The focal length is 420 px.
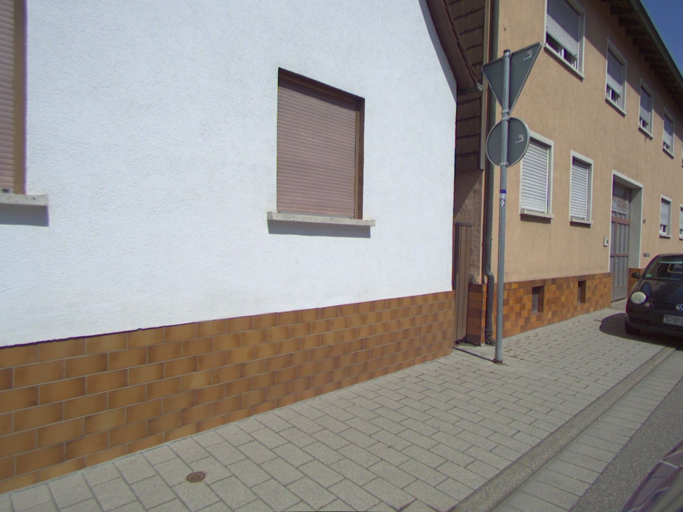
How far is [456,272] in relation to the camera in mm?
5978

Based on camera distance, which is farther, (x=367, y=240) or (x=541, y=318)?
(x=541, y=318)

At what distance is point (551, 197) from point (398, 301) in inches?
194

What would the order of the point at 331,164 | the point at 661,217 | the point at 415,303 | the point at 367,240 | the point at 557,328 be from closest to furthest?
the point at 331,164 → the point at 367,240 → the point at 415,303 → the point at 557,328 → the point at 661,217

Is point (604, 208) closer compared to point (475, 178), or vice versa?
point (475, 178)

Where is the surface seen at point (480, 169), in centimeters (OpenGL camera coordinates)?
(204, 123, -626)

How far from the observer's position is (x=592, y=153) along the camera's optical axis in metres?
9.57

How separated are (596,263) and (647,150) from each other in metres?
5.66

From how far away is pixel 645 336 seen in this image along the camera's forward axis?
7306 mm

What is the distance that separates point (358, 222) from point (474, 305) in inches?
113

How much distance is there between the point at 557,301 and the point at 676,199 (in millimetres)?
12625

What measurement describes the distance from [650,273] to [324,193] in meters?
7.03

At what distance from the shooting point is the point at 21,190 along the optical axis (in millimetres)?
2409

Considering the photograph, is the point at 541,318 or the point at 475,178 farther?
the point at 541,318

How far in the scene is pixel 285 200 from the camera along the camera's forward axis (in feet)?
12.4

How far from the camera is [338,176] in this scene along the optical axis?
4.21 meters

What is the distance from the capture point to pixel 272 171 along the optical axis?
360cm

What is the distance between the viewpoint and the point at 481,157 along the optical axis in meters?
6.14

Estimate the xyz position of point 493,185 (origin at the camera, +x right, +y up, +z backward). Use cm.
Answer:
(221, 99, -621)

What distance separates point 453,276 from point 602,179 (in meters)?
6.46

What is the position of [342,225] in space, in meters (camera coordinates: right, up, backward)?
(0.01, 0.29, -4.19)

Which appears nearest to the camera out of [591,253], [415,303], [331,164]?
[331,164]

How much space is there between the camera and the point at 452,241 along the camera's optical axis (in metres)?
5.63
